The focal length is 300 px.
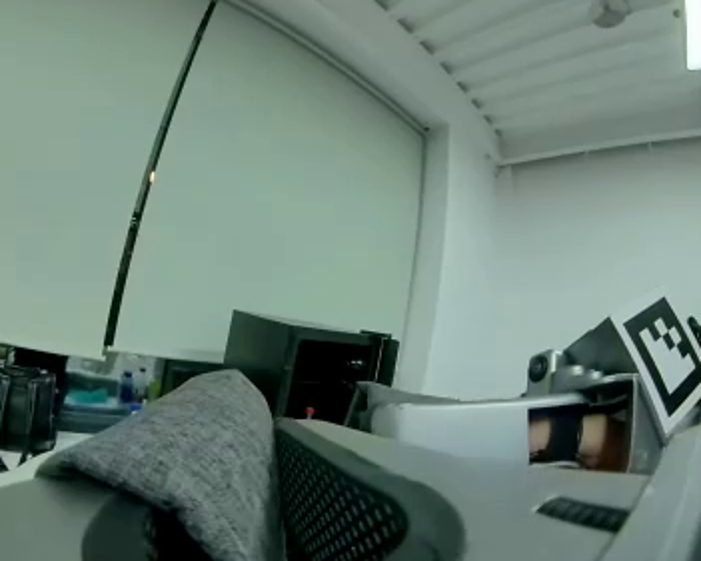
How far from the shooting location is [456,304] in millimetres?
2157

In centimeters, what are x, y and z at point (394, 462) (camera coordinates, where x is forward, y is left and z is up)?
(7.9, -1.4, -5.0)

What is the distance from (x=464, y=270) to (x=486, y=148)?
1.149 metres

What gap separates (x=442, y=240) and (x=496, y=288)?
100.2cm

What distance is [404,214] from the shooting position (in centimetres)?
201.4

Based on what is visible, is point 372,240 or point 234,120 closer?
point 234,120

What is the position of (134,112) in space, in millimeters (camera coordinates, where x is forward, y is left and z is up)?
(846, 781, 646)

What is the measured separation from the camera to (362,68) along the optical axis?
164.3 cm

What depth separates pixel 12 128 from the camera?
0.538m

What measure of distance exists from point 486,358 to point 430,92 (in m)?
2.150

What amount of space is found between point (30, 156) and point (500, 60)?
2.674 m

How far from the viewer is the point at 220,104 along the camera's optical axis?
109.3 cm

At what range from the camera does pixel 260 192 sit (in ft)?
4.119

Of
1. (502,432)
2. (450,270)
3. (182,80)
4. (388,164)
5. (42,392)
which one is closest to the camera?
(502,432)

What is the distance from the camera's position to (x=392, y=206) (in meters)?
1.923

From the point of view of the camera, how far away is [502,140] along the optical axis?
2.666 metres

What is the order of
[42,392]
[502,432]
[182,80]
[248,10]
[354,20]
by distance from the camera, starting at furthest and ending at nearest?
[354,20] > [248,10] > [182,80] > [42,392] > [502,432]

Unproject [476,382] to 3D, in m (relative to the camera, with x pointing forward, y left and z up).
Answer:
(2.563, -1.097, -0.863)

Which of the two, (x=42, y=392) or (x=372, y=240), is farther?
(x=372, y=240)

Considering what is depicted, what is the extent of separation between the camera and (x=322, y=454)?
0.084 meters

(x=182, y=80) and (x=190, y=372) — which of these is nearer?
(x=182, y=80)

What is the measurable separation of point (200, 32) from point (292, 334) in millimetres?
1374

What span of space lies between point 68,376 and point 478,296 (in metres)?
2.797
